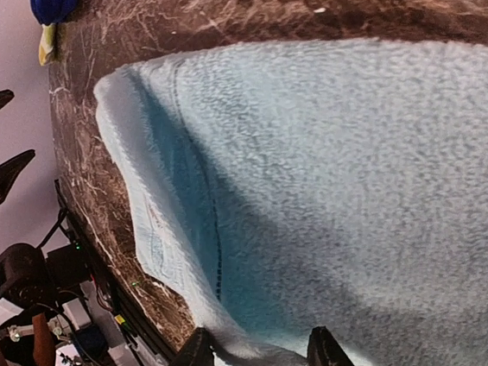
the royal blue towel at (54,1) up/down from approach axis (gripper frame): 17.8 cm up.
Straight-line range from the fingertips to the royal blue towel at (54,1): 36.3 cm.
